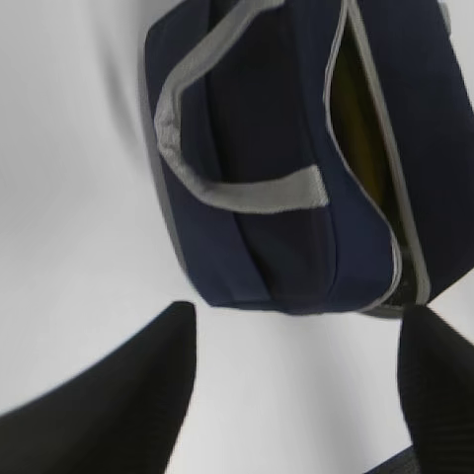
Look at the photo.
The in-plane displacement between the gripper axis and the lunch bag located at (x=273, y=148) amounts to 1.3cm left and 2.1cm up.
Projected onto the approach axis, the distance from the fingertips to the lunch bag located at (x=273, y=148) comes to 13.2cm.
